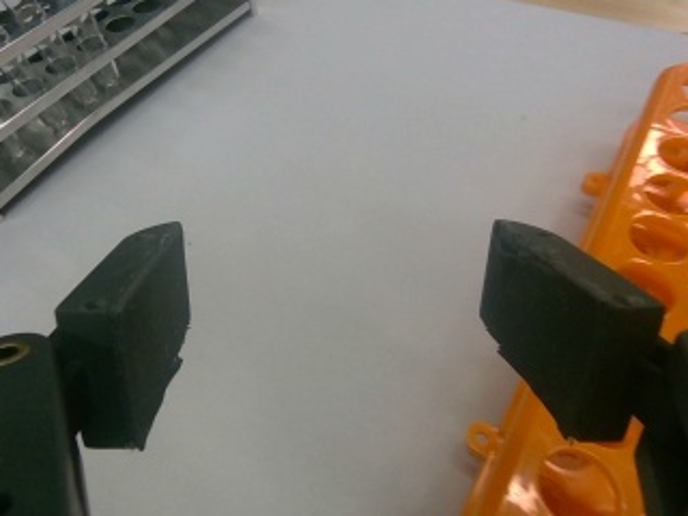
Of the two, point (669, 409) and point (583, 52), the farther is point (583, 52).
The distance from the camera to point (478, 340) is 19.7 centimeters.
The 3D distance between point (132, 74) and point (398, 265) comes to 20.9 centimeters.
